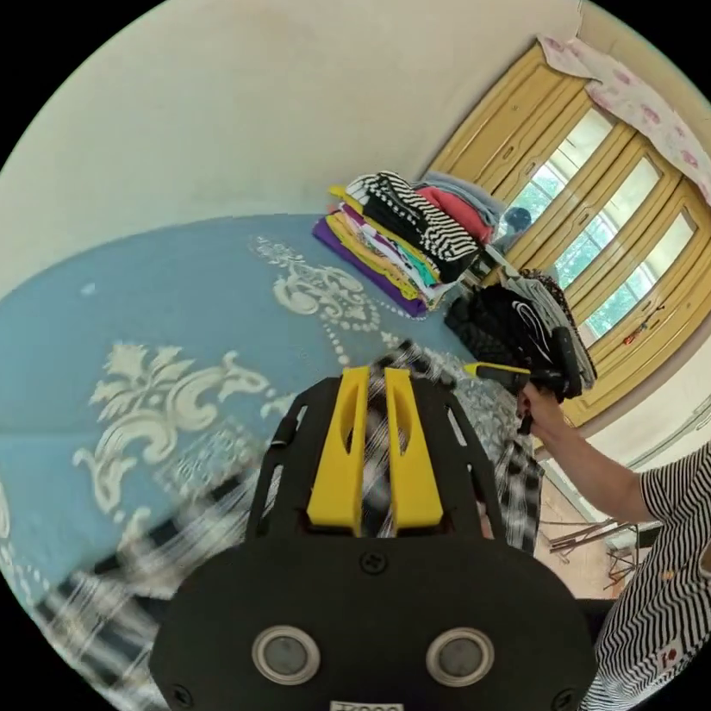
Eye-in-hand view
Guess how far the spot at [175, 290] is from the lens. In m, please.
Around 0.376 m
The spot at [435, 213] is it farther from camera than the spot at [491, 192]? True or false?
False
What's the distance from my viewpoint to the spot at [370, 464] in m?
Around 0.334 m
